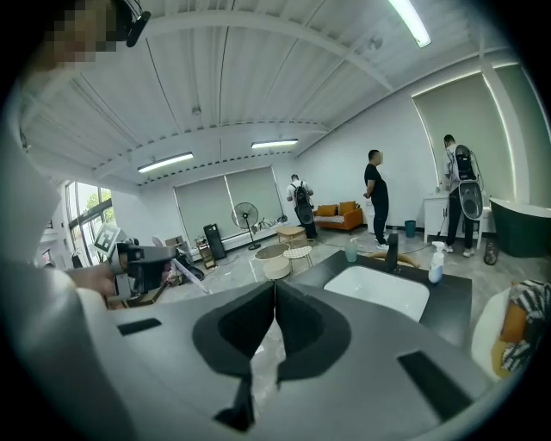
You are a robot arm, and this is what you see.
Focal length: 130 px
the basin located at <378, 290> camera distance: 17 in
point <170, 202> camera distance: 132 in
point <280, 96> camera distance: 63 in
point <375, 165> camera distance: 69 in
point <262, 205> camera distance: 175 in
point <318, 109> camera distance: 83 in
